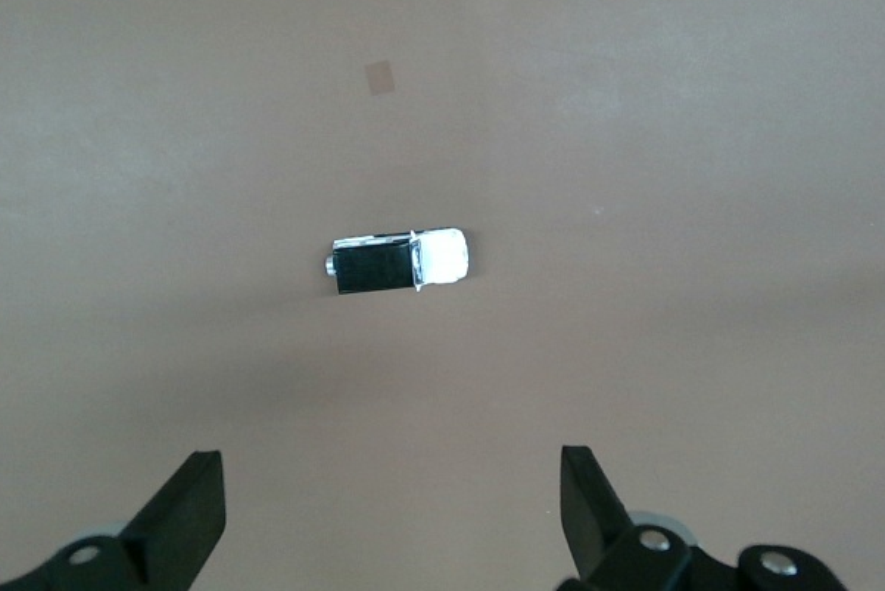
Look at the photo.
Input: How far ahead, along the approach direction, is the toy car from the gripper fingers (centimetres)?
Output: 36.6
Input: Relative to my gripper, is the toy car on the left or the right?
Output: left
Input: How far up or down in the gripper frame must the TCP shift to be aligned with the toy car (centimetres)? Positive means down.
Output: -1.2
